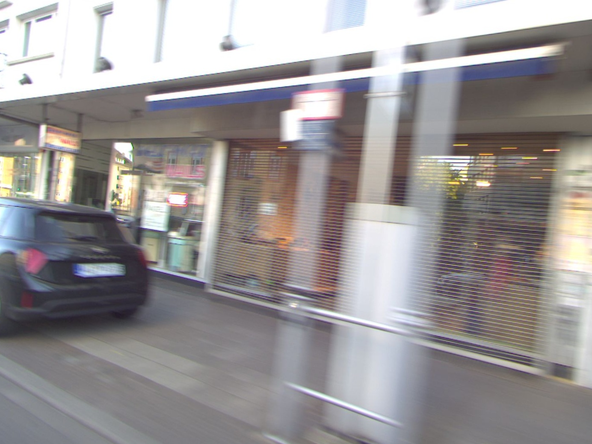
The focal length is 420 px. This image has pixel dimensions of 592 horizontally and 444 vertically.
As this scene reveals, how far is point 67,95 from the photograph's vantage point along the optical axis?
27.4 ft

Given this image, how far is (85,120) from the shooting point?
1074 centimetres

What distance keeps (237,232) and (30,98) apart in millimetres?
5253

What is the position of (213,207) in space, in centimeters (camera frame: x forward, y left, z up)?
(853, 163, 27)

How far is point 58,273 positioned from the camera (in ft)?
15.4

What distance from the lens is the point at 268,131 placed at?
7.08 meters

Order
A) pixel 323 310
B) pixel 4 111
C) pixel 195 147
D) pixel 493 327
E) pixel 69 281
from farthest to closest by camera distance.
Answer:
pixel 4 111, pixel 195 147, pixel 323 310, pixel 493 327, pixel 69 281

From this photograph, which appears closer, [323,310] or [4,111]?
[323,310]

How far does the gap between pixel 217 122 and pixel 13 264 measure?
408 cm

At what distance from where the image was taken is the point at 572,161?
4939 mm

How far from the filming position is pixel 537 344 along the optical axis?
5.43 m

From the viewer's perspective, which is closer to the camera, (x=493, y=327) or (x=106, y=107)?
(x=493, y=327)

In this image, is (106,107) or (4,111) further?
(4,111)

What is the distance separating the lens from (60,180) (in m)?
12.1

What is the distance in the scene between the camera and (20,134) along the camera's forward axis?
13031 millimetres

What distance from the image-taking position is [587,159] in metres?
4.94

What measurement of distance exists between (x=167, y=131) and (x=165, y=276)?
301 centimetres

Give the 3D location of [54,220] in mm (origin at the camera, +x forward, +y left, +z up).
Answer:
(4944, 2692, 6)

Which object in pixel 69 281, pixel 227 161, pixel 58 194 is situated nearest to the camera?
pixel 69 281

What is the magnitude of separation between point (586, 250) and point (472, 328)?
1651 mm

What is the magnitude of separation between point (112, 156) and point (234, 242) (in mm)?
6642

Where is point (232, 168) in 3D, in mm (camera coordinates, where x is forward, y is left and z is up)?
(8226, 1204, 973)

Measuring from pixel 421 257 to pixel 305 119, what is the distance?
1223 millimetres
